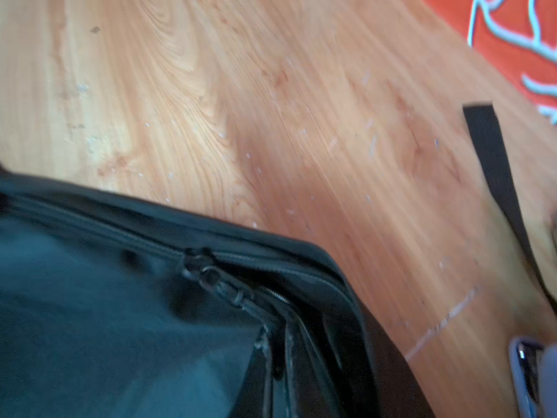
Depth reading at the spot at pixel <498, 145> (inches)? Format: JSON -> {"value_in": 8.9}
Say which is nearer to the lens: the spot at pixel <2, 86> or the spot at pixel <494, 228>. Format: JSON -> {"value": "spot at pixel <494, 228>"}
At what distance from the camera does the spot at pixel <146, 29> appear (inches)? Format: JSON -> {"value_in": 10.9}
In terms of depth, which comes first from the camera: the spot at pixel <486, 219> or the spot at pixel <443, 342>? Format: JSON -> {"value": "spot at pixel <443, 342>"}
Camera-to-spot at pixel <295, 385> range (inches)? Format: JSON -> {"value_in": 2.5}
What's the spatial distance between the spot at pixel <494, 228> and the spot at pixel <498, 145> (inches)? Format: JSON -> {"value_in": 3.3}
